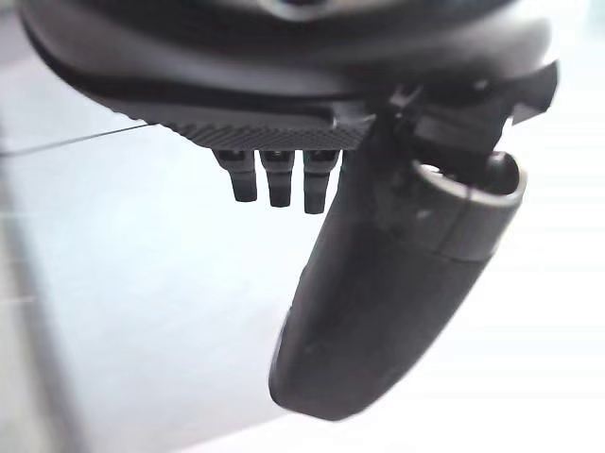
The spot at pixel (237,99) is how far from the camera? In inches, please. 2 in or so.
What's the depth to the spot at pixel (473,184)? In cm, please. Roughly 5 cm from the viewpoint.
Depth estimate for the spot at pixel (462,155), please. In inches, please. Close to 2 in.
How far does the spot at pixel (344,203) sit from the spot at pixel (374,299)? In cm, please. Somewhere around 2 cm.
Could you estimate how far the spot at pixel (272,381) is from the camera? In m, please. Its depth is about 0.10 m.
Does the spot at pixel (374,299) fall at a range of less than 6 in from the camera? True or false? true
